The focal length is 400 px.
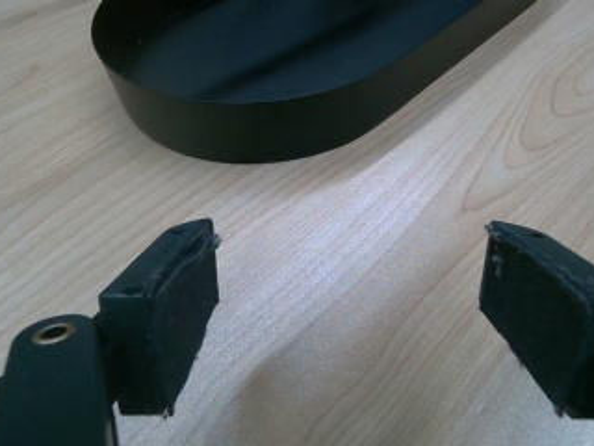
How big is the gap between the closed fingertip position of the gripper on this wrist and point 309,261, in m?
0.03

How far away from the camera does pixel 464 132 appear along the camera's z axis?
0.570 ft

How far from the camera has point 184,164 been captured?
171 millimetres

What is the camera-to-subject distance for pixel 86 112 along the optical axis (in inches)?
7.68

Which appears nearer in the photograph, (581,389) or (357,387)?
(581,389)

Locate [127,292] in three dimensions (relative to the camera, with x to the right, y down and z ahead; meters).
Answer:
(-0.028, 0.012, 0.068)

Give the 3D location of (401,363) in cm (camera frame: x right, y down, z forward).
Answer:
(3.1, 4.1, 11.7)

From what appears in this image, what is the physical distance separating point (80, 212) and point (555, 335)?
159 millimetres

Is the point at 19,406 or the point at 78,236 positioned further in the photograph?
the point at 78,236

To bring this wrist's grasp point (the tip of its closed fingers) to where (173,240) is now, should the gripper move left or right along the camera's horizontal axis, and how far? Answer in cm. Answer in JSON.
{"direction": "left", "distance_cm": 4.1}

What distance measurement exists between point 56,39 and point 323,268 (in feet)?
0.71

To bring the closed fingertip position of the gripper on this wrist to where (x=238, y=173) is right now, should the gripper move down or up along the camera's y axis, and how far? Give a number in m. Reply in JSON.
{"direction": "up", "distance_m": 0.027}

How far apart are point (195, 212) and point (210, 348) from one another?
5.4cm

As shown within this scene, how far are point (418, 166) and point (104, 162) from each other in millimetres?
133

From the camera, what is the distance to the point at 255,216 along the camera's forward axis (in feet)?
0.50

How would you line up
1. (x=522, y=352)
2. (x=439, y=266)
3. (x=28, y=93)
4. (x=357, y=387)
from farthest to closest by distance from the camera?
(x=28, y=93)
(x=439, y=266)
(x=357, y=387)
(x=522, y=352)

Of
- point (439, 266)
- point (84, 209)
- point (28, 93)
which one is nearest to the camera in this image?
point (439, 266)

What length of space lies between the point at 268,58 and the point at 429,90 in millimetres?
85

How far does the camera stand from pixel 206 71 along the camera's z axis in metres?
0.21

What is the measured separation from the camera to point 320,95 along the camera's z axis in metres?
0.15

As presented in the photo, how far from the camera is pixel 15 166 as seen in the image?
0.17m

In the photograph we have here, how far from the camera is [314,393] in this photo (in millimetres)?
114

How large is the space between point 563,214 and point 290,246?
10.2 centimetres

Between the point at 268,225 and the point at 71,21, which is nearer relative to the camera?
the point at 268,225

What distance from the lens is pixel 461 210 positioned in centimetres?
14.9

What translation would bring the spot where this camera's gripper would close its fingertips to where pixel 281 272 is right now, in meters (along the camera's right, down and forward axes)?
(-0.020, 0.010, 0.026)

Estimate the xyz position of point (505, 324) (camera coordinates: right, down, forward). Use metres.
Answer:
(0.046, 0.022, 0.086)
